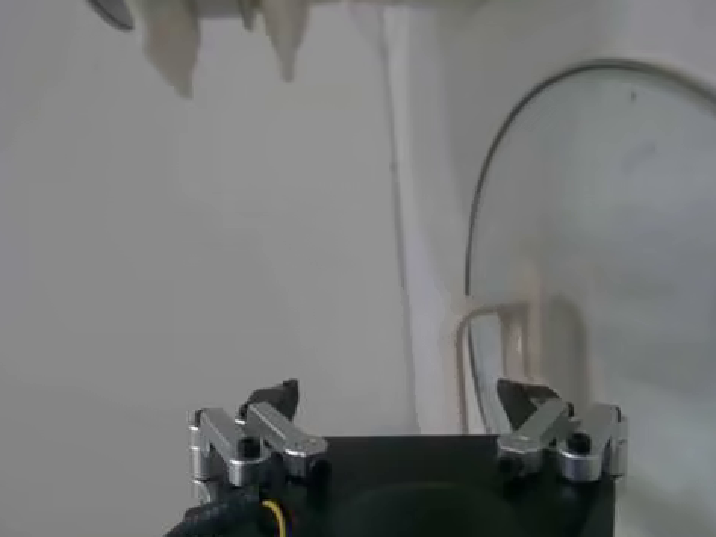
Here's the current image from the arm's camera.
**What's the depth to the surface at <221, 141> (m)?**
0.569m

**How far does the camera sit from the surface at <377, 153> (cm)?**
60.3cm

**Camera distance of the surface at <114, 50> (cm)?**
54.0cm

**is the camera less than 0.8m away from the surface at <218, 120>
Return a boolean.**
True

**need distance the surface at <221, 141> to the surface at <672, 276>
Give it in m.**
0.493m

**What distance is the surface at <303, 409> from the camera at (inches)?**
24.1in

